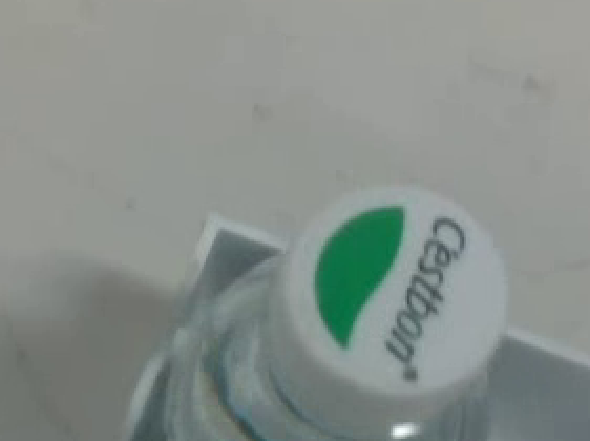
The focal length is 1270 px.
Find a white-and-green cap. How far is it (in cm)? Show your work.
Pixel: (387, 303)
Endpoints: (292, 402), (474, 220)
Size in pixels = √((474 − 292)² + (402 − 220)²) = 257 px
Real size ≈ 3.5 cm
Distance = focal length × real size / size in pixels = 1270 × 3.5 / 257 = 17.3 cm
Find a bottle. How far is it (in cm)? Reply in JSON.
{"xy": [326, 391], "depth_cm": 17.2}
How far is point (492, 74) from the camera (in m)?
0.399
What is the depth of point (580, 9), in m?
0.408
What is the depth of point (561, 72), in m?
0.401
